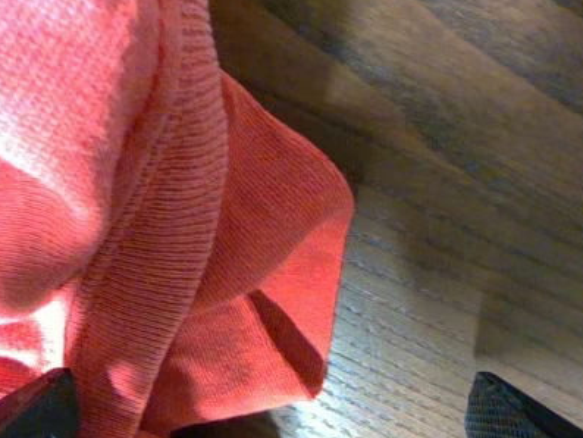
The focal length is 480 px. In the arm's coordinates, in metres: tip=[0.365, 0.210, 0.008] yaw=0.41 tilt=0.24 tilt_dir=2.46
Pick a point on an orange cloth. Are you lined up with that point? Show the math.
Orange cloth: pixel (75, 215)
Where the gripper would land: (278, 376)
Gap right in the image ≈ -0.030 m
Gap up in the image ≈ 0.040 m
Image right, in the arm's axes = (cos(yaw), sin(yaw)) = (cos(0.41), sin(0.41)) = (0.917, 0.399)
Image up, in the arm's axes = (-sin(yaw), cos(yaw)) = (-0.399, 0.917)
Move = gap right × image right + gap up × image up = -0.030 × (0.917, 0.399) + 0.040 × (-0.399, 0.917) = (-0.043, 0.025) m
Goal = tip + move = (0.365, 0.210) + (-0.043, 0.025) = (0.322, 0.235) m
Length of the move = √((-0.043)² + 0.025²) = 0.050 m
Lined up (within 0.02 m)? 0.050 ≥ 0.02, so no
